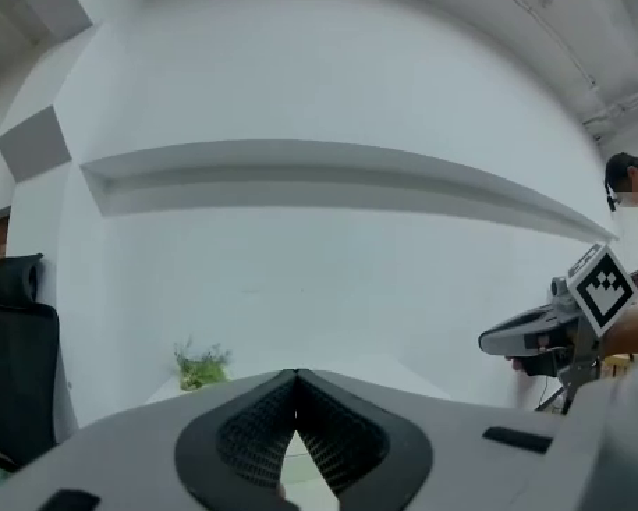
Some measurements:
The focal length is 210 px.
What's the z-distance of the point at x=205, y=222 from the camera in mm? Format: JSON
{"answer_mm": 636}

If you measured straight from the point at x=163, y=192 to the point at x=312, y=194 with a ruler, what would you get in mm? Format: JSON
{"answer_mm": 536}

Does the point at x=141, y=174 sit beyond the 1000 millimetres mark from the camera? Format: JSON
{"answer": false}

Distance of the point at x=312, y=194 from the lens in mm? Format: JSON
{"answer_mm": 722}

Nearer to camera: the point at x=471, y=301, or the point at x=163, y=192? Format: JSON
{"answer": "point at x=163, y=192"}

